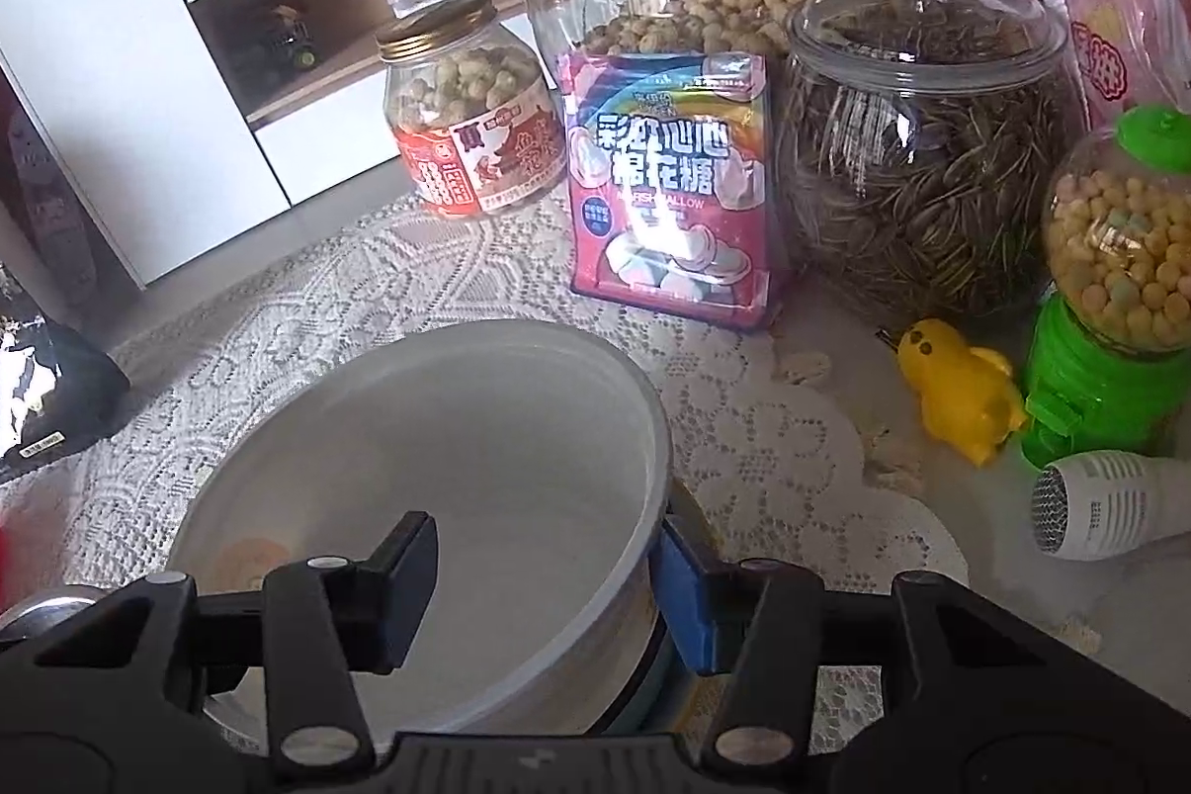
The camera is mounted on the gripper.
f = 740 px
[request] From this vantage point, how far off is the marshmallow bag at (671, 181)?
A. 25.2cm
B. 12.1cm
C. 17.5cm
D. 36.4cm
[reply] D.
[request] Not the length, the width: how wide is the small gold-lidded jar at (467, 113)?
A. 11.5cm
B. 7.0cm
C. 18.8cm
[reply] A.
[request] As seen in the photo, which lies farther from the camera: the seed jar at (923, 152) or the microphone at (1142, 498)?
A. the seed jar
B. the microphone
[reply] A.
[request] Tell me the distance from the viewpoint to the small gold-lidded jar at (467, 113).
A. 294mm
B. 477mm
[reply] B.
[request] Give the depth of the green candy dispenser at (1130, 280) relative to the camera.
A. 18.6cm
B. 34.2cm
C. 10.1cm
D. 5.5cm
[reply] A.
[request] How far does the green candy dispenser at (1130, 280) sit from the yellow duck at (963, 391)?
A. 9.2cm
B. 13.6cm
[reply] A.
